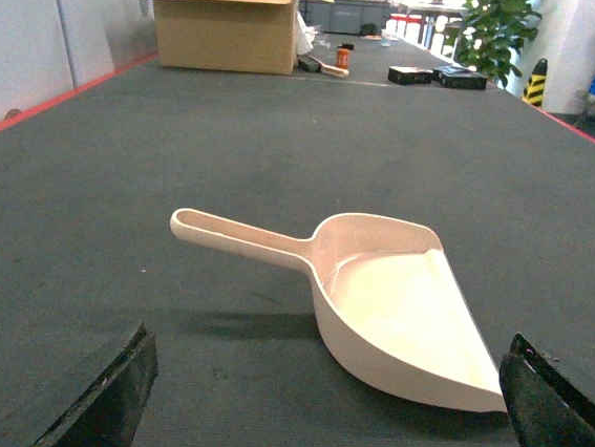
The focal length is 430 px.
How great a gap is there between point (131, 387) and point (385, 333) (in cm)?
32.6

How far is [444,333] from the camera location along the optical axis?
388 mm

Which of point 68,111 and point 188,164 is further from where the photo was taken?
point 68,111

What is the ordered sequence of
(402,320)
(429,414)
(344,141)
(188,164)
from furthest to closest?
(344,141), (188,164), (402,320), (429,414)

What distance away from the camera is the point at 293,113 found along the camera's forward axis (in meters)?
1.056

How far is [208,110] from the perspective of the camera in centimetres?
103.4

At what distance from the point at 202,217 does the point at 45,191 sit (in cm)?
37.2

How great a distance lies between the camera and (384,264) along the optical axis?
18.80 inches

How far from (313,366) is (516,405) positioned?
277 millimetres

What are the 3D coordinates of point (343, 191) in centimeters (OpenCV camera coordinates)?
(7.4, -5.1, 67.3)

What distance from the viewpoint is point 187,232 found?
14.14 inches

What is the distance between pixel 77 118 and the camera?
92.8cm

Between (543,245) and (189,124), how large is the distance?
0.724 m

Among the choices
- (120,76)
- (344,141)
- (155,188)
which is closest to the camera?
(155,188)

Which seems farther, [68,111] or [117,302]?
[68,111]

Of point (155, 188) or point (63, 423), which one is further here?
point (155, 188)

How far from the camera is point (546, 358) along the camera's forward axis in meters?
0.085

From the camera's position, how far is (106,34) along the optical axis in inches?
53.45

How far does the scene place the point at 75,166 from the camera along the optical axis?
0.698 meters

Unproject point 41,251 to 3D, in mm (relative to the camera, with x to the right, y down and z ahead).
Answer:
(-293, 32, 478)

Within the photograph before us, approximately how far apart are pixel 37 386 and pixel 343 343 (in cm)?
23.8

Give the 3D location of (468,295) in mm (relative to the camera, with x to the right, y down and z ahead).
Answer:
(184, 78, 449)

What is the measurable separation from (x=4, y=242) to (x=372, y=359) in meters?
0.444
